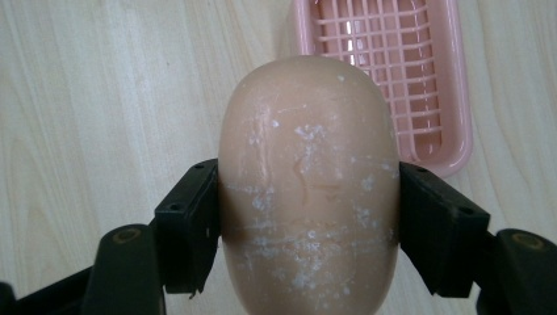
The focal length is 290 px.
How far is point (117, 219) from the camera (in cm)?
17.8
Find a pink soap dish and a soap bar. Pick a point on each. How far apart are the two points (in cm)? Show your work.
Pink soap dish: pixel (396, 36), depth ~ 16.7 cm
Soap bar: pixel (310, 185), depth ~ 7.2 cm
Gap in the image plane ~ 9.9 cm
Depth gap = 16.7 - 7.2 = 9.5 cm
Total distance = sqrt(gap in the image plane**2 + depth gap**2) = sqrt(9.9**2 + 9.5**2) = 13.7 cm
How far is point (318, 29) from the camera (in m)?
0.165
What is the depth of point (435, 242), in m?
0.071
